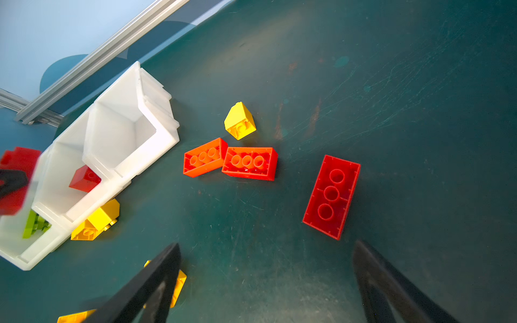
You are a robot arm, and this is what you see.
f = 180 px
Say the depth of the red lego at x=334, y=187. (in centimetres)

About 16 cm from the camera.

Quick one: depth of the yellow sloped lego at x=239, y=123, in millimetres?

The yellow sloped lego at x=239, y=123 sits about 245 mm away.

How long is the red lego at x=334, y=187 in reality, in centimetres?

It comes to about 6 cm.

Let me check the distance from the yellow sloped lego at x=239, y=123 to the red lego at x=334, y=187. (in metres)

Straight line: 0.14 m.

